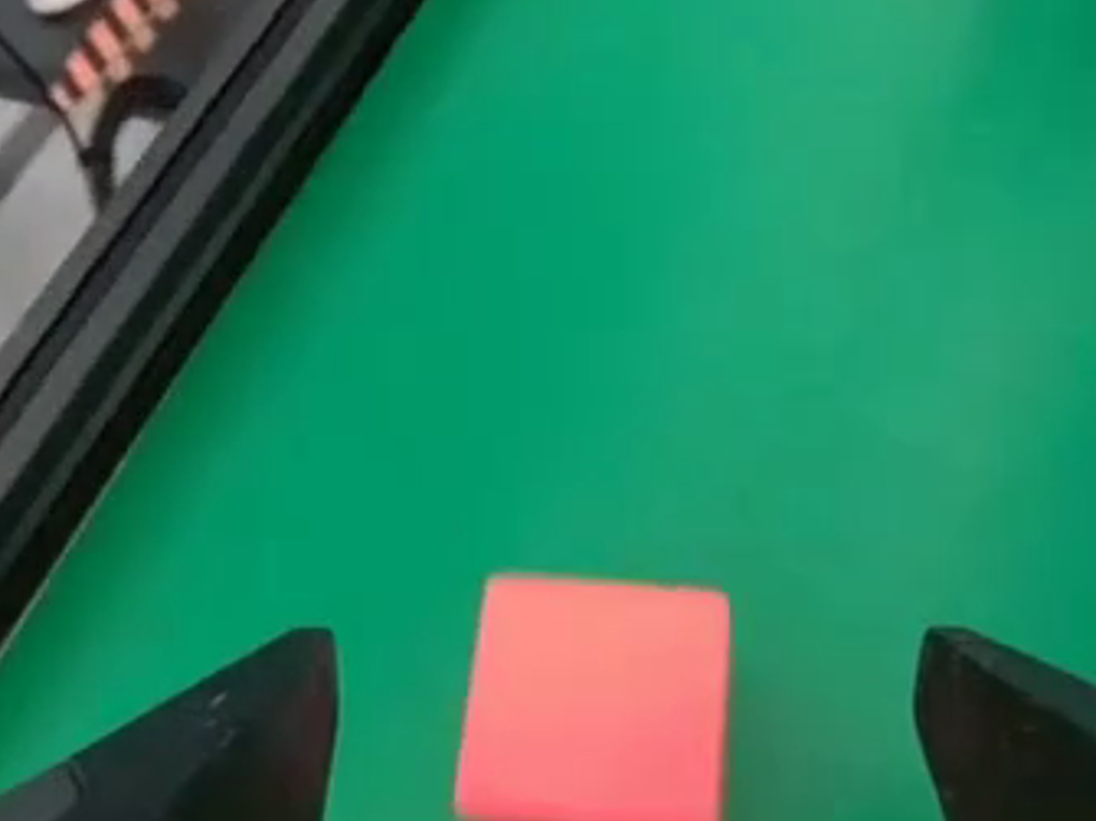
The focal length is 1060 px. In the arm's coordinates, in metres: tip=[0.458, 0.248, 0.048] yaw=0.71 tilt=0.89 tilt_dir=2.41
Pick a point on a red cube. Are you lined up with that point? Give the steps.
Red cube: pixel (597, 714)
Spot straight below the gripper: (630, 708)
Offset right in the image ≈ -0.003 m
Offset up in the image ≈ -0.001 m
Image right, in the arm's axes = (cos(yaw), sin(yaw)) = (cos(0.71), sin(0.71)) = (0.758, 0.652)
Image up, in the arm's axes = (-sin(yaw), cos(yaw)) = (-0.652, 0.758)
Move = offset right * image right + offset up * image up = -0.003 * (0.758, 0.652) + (-0.001) * (-0.652, 0.758) = (-0.002, -0.003) m
New position = tip + move = (0.458, 0.248) + (-0.002, -0.003) = (0.456, 0.245) m
Distance to move = sqrt((-0.002)^2 + (-0.003)^2) = 0.004 m
Lined up (within 0.02 m)? 0.004 < 0.02, so yes
